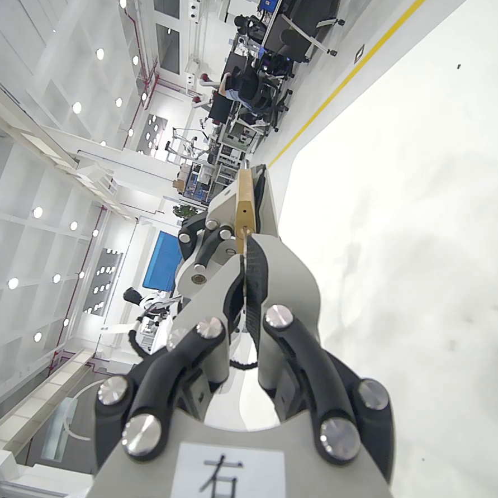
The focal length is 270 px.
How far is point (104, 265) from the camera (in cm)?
601.8
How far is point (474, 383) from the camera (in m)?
0.160
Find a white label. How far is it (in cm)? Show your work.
Pixel: (214, 479)
Edge pixels: (174, 476), (285, 486)
Size in pixels = sqrt((285 - 174)**2 + (486 - 476)**2) = 111 px
Real size ~ 2.2 cm
Depth = focal length * real size / size in pixels = 270 * 2.2 / 111 = 5.4 cm
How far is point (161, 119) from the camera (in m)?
5.921
